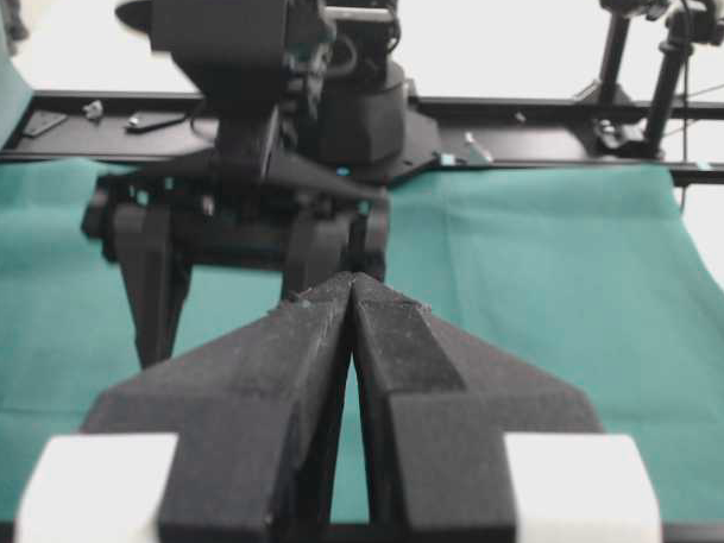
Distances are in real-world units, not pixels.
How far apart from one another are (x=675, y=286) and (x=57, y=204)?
0.513 metres

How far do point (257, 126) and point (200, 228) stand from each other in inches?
1.99

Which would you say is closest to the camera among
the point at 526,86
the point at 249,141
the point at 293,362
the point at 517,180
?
the point at 293,362

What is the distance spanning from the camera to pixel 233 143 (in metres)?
0.315

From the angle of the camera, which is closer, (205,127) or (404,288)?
(404,288)

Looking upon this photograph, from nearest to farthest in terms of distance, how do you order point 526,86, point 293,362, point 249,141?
1. point 293,362
2. point 249,141
3. point 526,86

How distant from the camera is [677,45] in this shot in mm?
705

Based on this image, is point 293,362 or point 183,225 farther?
point 183,225

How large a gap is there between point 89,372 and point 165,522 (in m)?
0.483

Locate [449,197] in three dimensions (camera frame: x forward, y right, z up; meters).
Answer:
(0.675, 0.078, 0.066)

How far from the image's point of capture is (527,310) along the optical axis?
0.563 meters

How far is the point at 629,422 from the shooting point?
484mm

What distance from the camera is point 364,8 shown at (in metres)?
0.604

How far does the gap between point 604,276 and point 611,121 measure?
10.81 inches

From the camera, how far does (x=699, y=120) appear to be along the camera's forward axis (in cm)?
83.0

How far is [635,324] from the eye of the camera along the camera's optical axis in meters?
0.555

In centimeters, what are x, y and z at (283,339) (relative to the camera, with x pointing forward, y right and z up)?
(8.1, -0.8, -0.7)

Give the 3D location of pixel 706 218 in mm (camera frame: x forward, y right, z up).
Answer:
(684, 309, 48)

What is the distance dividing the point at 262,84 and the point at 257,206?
5.4cm

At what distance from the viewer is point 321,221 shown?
317 mm

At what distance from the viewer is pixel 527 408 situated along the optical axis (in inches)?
2.40

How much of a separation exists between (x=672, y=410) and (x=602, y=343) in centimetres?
6.7

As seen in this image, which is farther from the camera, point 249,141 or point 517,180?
point 517,180
